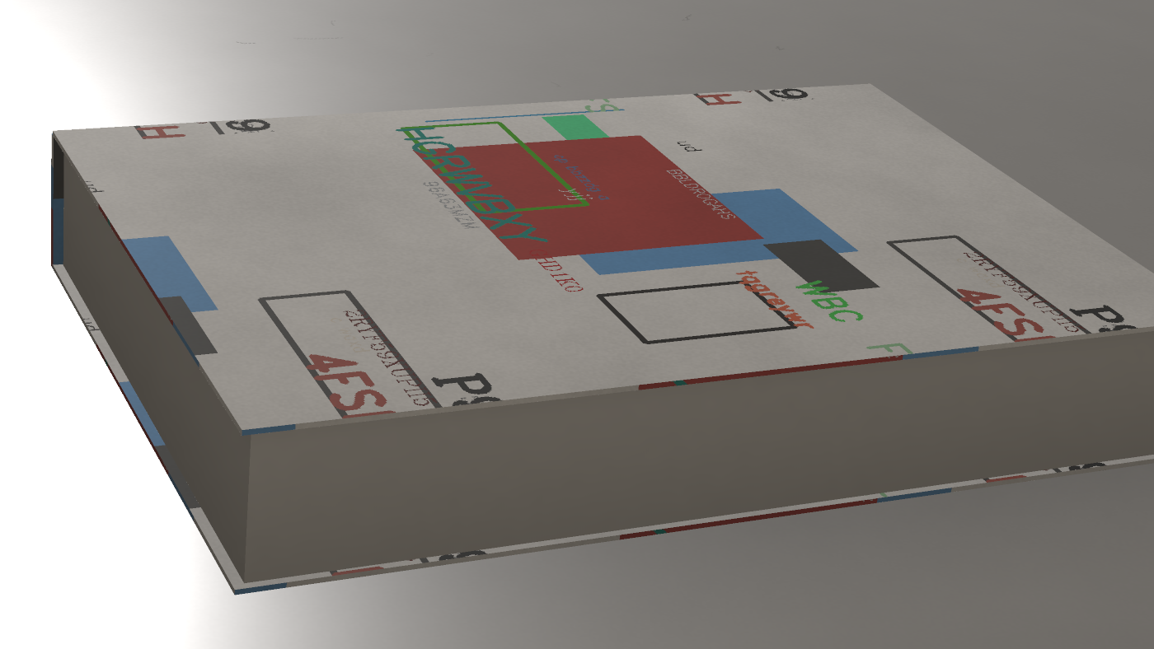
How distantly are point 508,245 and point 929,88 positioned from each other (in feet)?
0.780

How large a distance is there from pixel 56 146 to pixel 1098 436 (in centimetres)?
21.3

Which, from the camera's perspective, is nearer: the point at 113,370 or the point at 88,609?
the point at 88,609

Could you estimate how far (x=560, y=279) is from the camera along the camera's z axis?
427 mm

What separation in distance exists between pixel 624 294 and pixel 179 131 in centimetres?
10.9

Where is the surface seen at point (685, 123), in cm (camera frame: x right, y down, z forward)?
(2.4, -4.4, 51.0)

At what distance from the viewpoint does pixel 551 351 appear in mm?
400

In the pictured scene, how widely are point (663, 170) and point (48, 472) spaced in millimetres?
146

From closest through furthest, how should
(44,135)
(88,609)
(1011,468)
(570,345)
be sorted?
(88,609), (570,345), (1011,468), (44,135)

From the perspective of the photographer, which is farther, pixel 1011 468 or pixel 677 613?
pixel 1011 468

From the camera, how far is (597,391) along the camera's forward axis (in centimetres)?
38.9

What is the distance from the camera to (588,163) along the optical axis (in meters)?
0.482

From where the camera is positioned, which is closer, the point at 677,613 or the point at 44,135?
the point at 677,613

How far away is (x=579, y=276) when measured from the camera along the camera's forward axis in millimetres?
430

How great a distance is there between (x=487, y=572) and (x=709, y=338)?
0.191ft

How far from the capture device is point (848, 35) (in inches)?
26.78

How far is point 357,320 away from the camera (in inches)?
15.87

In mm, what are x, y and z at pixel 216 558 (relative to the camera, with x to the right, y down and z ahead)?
(-59, 39, 384)

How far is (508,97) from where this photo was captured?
23.74 inches

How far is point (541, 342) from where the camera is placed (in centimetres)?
40.3

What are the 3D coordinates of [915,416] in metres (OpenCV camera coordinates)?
(0.061, 0.017, 0.422)

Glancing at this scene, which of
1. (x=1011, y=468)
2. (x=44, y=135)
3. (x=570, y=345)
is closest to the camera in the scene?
(x=570, y=345)

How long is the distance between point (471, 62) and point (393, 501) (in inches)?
10.31
